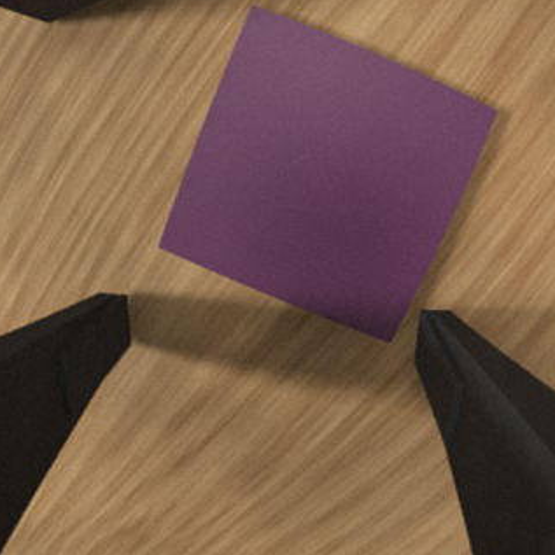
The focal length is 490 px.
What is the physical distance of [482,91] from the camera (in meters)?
0.105

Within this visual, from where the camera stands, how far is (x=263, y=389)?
134 millimetres

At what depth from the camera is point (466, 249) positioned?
0.384 feet

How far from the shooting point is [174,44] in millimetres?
108

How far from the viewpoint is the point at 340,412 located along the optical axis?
0.134 metres

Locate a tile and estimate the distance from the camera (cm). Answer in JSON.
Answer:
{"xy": [324, 174], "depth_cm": 11.2}

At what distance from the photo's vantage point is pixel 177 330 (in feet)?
0.429
